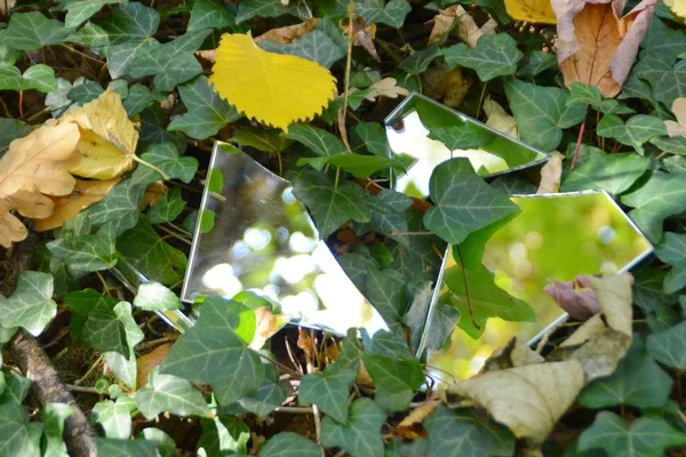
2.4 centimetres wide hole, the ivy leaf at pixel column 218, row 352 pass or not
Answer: no
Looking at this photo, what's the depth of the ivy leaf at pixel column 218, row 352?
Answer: It's about 56.3 centimetres away.
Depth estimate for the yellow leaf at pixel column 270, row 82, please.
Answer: Depth: 61.6 centimetres.
